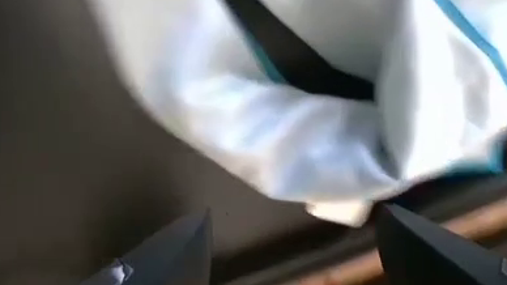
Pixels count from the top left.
sideways alignment to the cloth at (373, 67) ... right: 0.04 m
axial distance tip to the cloth at (373, 67) ... 0.11 m
